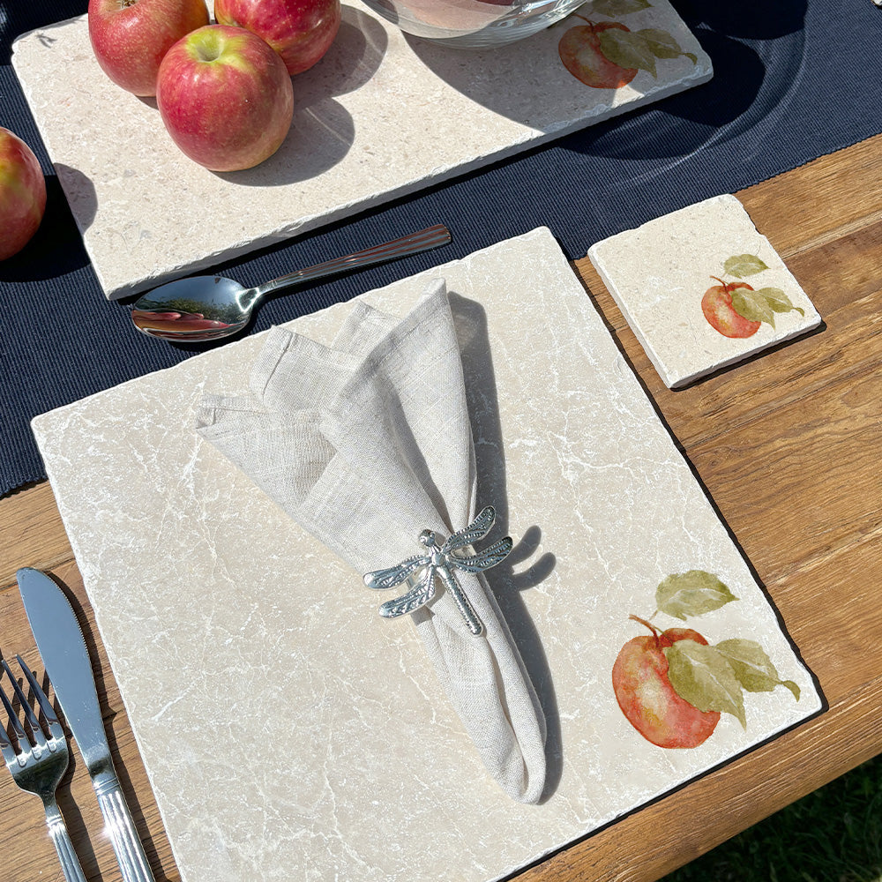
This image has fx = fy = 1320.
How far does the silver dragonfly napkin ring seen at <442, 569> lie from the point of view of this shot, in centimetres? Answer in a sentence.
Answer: Looking through the camera, the silver dragonfly napkin ring seen at <442, 569> is about 64.2 centimetres away.
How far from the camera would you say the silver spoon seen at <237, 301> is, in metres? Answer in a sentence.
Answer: In this image, the depth of the silver spoon seen at <237, 301> is roughly 0.750 metres.
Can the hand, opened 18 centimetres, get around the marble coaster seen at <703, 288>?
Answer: Yep
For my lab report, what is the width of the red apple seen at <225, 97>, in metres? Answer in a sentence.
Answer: In reality, the red apple seen at <225, 97> is 0.074 metres wide.
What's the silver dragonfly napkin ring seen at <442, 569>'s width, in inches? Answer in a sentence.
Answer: Edge to edge, the silver dragonfly napkin ring seen at <442, 569> spans 2.8 inches.
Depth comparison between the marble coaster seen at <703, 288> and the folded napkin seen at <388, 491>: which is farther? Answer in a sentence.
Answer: Between the marble coaster seen at <703, 288> and the folded napkin seen at <388, 491>, the more distant from the lens is the marble coaster.
